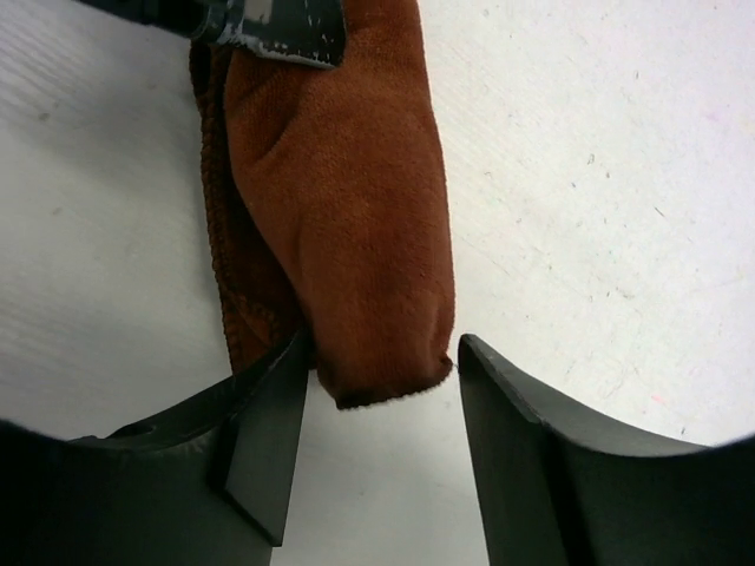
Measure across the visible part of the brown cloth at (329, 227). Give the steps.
True size ≈ 10.8 cm
Endpoints: (311, 68), (350, 407)
Size in pixels = √((350 - 311)² + (407 - 68)²) = 341 px
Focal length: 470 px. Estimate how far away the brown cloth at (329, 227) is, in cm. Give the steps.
Depth = focal length · true size / size in pixels = 470 · 10.8 / 341 = 14.9 cm
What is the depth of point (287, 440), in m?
0.118
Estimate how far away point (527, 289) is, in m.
0.242
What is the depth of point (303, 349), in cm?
14.1
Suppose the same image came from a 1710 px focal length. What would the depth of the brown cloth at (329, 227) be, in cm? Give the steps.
Depth = focal length · true size / size in pixels = 1710 · 10.8 / 341 = 54.2 cm
